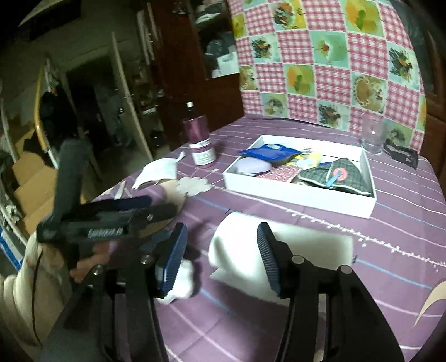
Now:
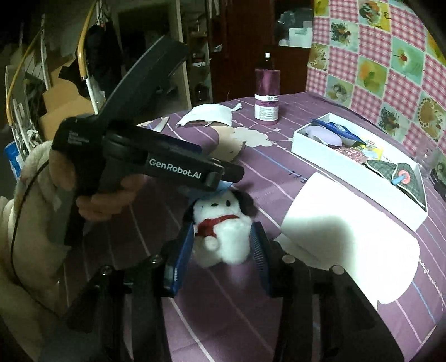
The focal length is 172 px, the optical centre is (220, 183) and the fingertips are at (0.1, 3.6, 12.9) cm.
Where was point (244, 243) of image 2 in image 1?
[189, 281]
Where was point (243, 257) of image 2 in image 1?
[191, 291]
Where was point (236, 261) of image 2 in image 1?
[185, 295]
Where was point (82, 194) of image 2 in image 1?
[71, 270]
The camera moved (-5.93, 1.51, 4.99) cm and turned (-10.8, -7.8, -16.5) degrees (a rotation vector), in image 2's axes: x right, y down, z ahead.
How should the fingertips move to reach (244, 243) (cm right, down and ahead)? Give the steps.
Same point in image 1: (189, 281)
Lens distortion: too large to triangulate
Depth ≈ 13.0 cm
Right of the camera ≈ 1.9 cm
Down from the camera ≈ 4.8 cm
From the fingertips = (right, down, depth) - fingertips = (1.9, 4.8, 13.0) - (0.1, 3.6, 12.9) = (1.8, 1.2, 0.1) cm
Would the fingertips close on that exact spot? maybe
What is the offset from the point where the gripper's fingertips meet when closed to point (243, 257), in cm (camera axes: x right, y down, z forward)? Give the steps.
Same point in image 1: (191, 291)
Lens distortion: too large to triangulate
Depth ≈ 13.1 cm
Right of the camera ≈ 1.9 cm
Down from the camera ≈ 6.1 cm
From the fingertips = (right, down, depth) - fingertips = (1.9, 6.1, 13.1) - (0.1, 3.6, 12.9) = (1.8, 2.5, 0.2) cm
Would the fingertips close on that exact spot? no
